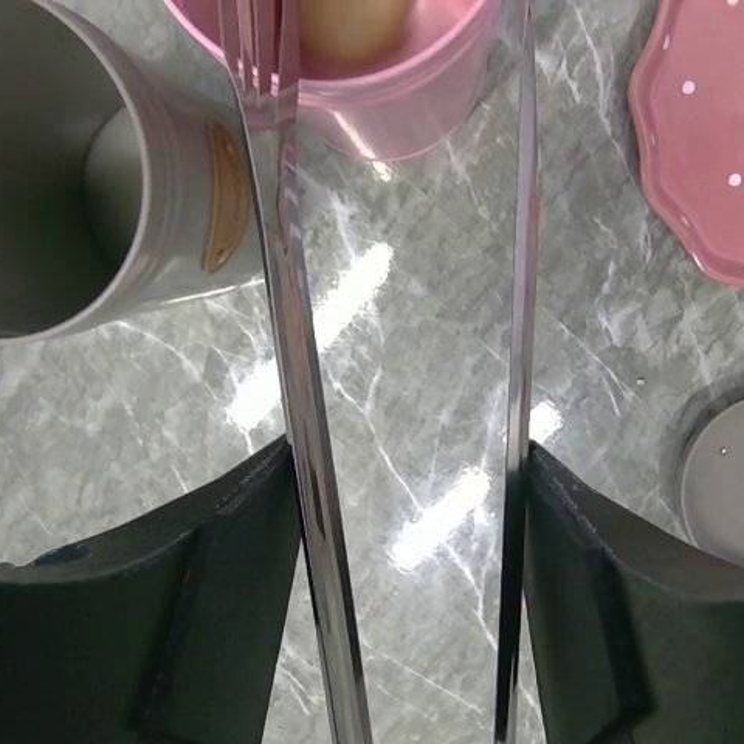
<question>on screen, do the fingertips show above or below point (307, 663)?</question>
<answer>In the picture, the fingertips are above point (307, 663).</answer>
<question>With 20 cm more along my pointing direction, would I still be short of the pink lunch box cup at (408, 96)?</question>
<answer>No</answer>
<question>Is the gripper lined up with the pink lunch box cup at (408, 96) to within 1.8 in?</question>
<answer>Yes</answer>
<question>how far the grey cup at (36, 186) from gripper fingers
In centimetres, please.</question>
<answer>Something like 23.5 cm.</answer>
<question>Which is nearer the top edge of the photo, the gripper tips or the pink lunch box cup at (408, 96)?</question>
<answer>The pink lunch box cup at (408, 96) is closer to the top edge than the gripper tips.</answer>
